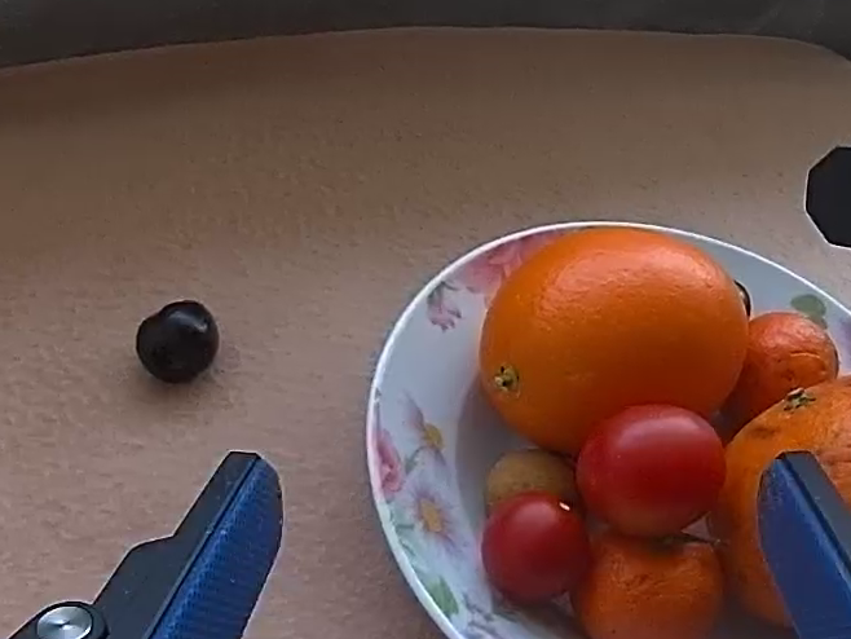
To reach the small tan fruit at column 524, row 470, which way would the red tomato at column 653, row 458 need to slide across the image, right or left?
left
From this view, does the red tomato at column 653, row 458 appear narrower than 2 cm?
nope
